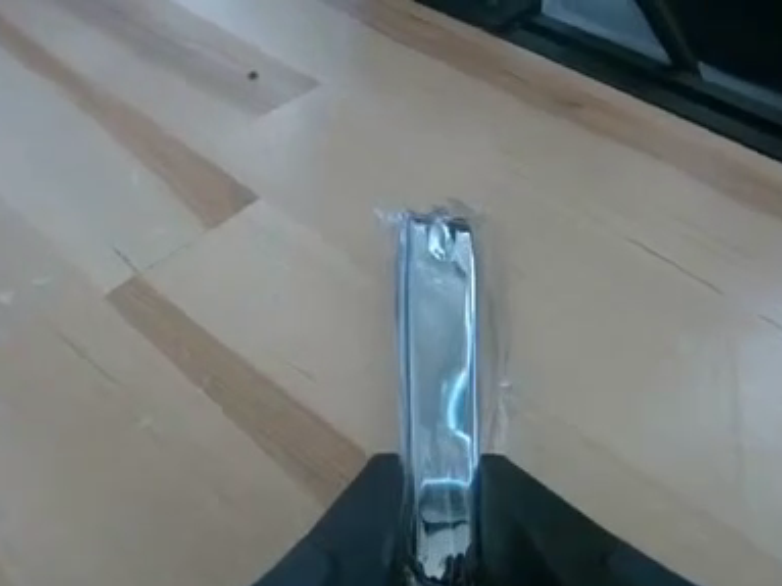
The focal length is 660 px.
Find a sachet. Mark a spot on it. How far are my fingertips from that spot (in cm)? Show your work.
Where the fingertips would meet: pixel (447, 489), depth: about 11.0 cm
Sachet: pixel (440, 417), depth: about 10.1 cm
Forward = object depth - fingertip depth = 10.1 - 11.0 = -0.9 cm
Right of the fingertips: about -0.2 cm
Down from the fingertips: about -1.2 cm
Straight-line distance = sqrt(forward^2 + right^2 + down^2) = sqrt((-0.9)^2 + (-0.2)^2 + (-1.2)^2) = 1.5 cm
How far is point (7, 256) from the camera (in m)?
0.13
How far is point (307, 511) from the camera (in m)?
0.10
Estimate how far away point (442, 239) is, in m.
0.12
